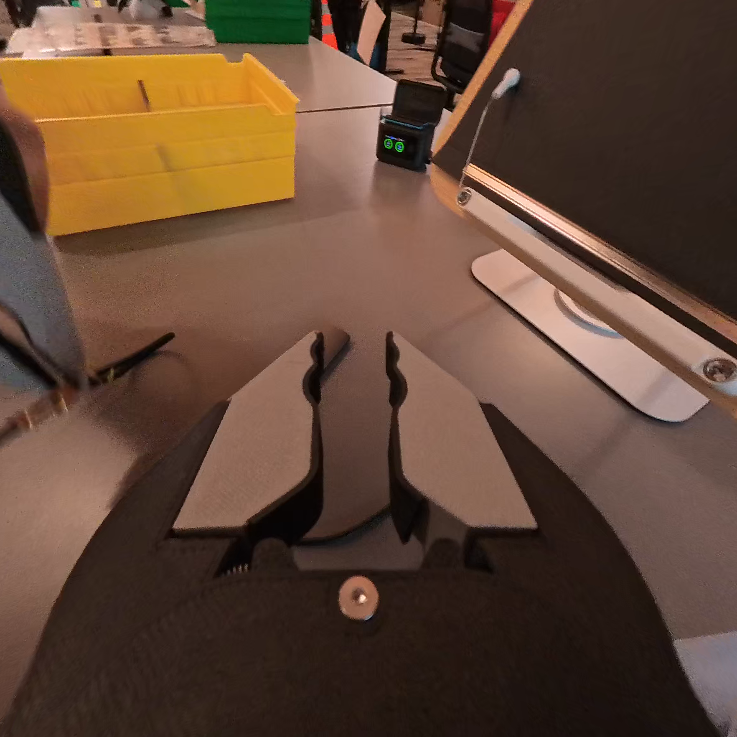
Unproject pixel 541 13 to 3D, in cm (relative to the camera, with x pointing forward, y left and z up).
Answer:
(24.1, -12.2, 25.1)

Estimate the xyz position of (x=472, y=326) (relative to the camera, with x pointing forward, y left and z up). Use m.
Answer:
(0.311, -0.095, 0.039)

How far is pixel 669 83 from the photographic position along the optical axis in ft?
0.644

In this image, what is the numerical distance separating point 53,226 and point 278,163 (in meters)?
0.239

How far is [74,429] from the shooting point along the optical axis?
0.713 ft

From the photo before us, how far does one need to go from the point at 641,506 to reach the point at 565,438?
57mm

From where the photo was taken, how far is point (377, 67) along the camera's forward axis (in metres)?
3.756

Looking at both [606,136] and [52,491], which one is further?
[606,136]

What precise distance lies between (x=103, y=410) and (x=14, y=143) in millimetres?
161

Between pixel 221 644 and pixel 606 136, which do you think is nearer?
pixel 221 644

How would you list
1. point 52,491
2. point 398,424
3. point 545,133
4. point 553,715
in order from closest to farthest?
point 553,715, point 398,424, point 52,491, point 545,133

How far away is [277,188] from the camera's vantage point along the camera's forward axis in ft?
1.317

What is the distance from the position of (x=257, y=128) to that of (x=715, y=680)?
494 mm

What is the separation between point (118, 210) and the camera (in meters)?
0.343

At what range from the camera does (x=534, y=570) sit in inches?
2.30

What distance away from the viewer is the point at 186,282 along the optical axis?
1.032 ft

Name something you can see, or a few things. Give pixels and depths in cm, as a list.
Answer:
- orange plug (25, 417): 16.1 cm
- yellow bin (151, 139): 30.7 cm
- hub (335, 350): 27.1 cm
- small black charging case (407, 139): 47.9 cm

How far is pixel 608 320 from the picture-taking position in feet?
0.703
